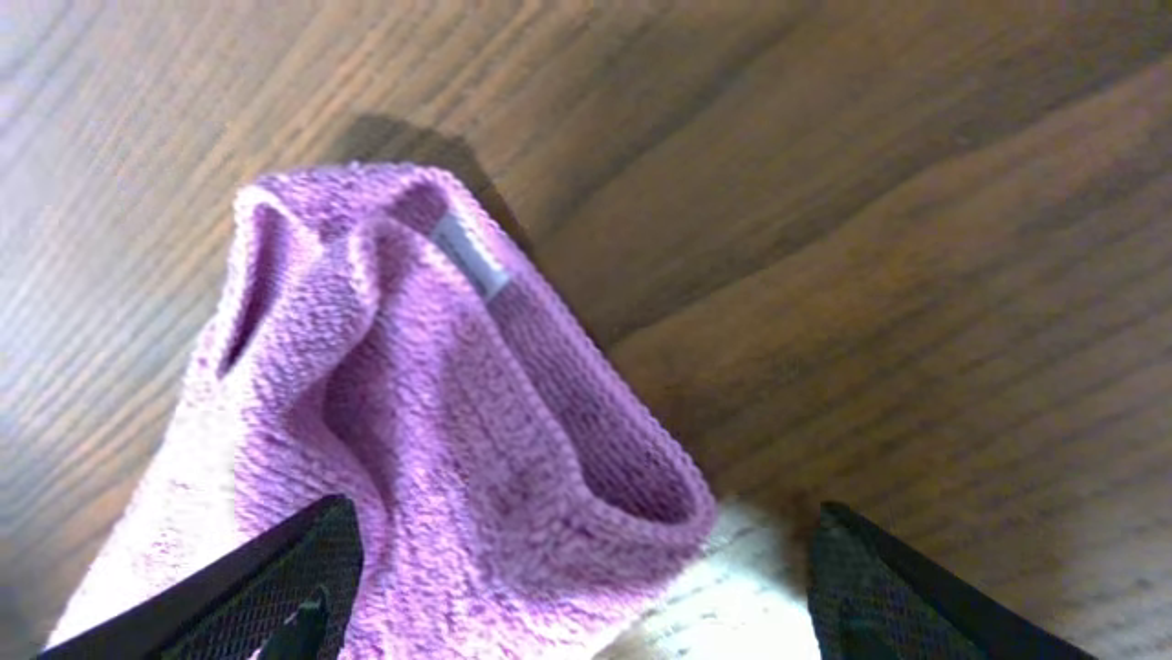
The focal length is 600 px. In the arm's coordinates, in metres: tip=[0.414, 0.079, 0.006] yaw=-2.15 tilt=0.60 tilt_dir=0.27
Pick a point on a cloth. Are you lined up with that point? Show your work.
Cloth: pixel (458, 422)
Spot straight below the gripper: (579, 545)
Offset right in the picture ≈ -0.025 m
Offset up in the picture ≈ 0.017 m
Picture right, in the arm's axes = (cos(yaw), sin(yaw)) = (cos(-2.15), sin(-2.15)) = (-0.547, -0.837)
Picture up, in the arm's axes = (-sin(yaw), cos(yaw)) = (0.837, -0.547)
Move = offset right · picture right + offset up · picture up = -0.025 · (-0.547, -0.837) + 0.017 · (0.837, -0.547) = (0.028, 0.012) m
Target = tip + move = (0.414, 0.079) + (0.028, 0.012) = (0.442, 0.091) m
Length of the move = √(0.028² + 0.012²) = 0.030 m
Lined up (within 0.02 m)? 0.030 ≥ 0.02, so no
